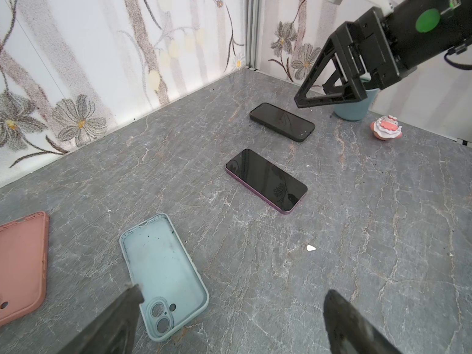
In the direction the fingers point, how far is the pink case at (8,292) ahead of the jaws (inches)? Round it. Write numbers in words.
four inches
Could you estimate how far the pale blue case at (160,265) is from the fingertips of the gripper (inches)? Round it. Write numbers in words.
eight inches
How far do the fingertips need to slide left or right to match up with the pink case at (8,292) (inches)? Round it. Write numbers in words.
left by eleven inches
